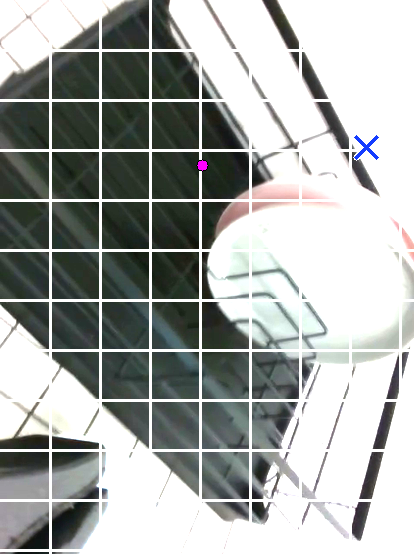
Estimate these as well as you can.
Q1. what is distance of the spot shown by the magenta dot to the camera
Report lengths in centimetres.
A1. 53.9

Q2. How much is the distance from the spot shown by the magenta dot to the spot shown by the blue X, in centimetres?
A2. 16.4

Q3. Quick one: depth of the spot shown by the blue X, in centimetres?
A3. 52.5

